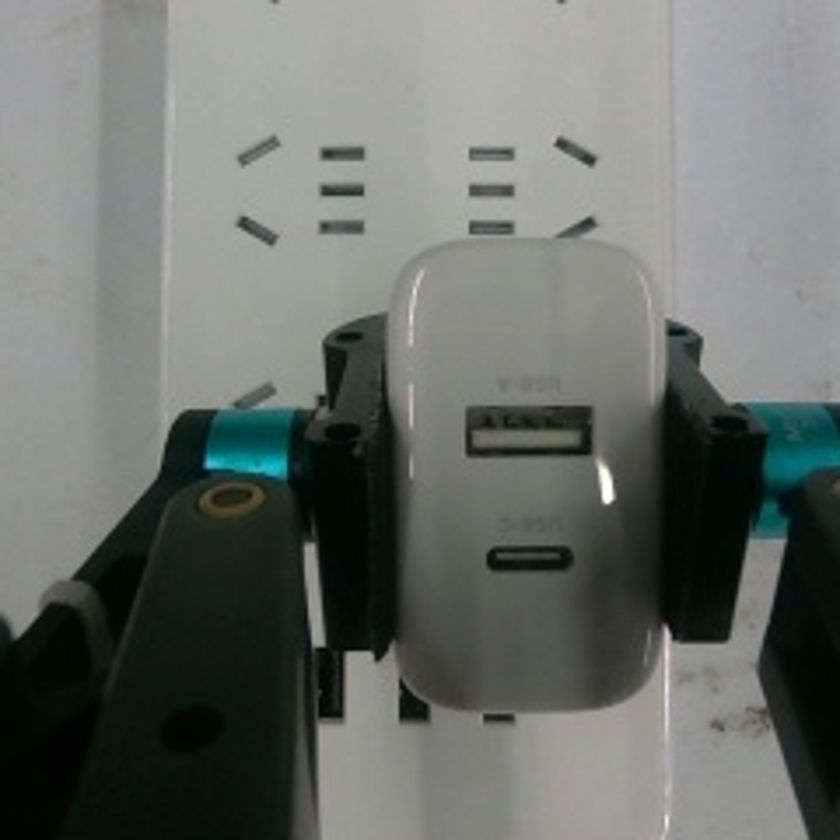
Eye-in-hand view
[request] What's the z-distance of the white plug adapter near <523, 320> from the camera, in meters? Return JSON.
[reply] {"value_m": 0.09}
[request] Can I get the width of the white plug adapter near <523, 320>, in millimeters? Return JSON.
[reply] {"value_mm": 31}
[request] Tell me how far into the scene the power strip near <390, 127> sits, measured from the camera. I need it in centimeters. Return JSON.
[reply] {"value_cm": 13}
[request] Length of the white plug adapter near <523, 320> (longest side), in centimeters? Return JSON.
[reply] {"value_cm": 6}
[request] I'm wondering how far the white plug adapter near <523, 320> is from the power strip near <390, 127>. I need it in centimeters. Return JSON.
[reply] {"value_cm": 6}
